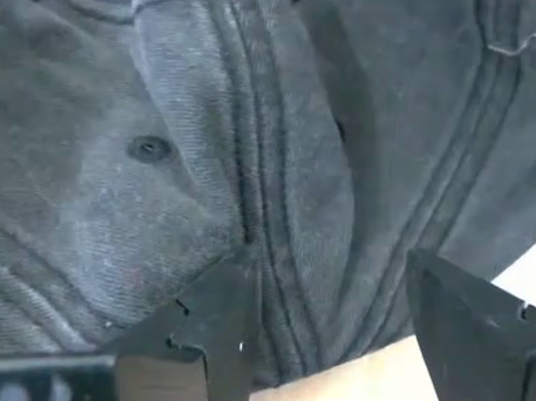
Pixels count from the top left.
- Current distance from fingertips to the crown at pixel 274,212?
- I'd put it at 33 mm.
